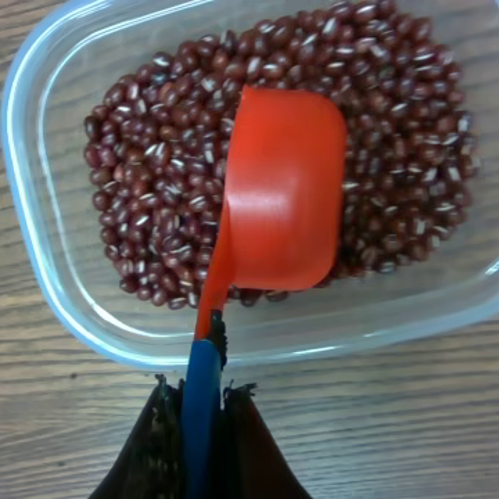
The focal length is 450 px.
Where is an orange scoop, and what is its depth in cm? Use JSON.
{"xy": [282, 205], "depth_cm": 11.8}
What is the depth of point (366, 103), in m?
0.152
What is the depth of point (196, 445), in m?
0.069
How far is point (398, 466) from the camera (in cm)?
21.3
